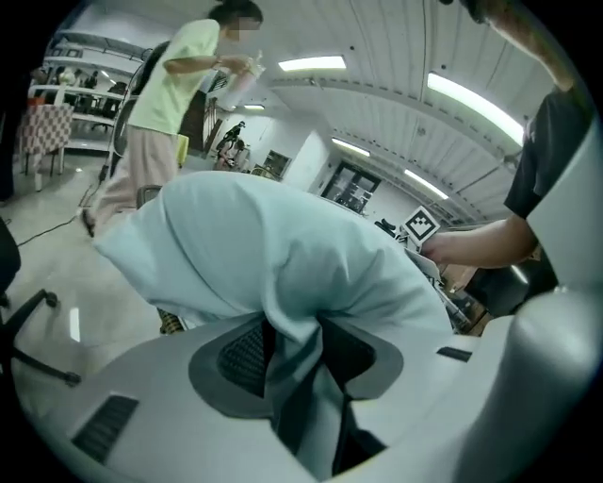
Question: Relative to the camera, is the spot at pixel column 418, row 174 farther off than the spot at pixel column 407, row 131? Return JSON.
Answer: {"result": true}

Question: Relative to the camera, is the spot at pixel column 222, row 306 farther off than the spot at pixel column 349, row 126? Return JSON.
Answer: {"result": false}

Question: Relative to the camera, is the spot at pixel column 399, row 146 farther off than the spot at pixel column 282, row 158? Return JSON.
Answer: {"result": false}

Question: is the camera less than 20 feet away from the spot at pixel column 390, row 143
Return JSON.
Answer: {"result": true}

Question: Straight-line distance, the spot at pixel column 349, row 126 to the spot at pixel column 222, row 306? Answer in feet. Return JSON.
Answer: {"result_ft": 15.1}

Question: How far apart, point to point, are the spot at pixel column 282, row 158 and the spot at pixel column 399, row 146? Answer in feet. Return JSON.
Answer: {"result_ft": 10.3}

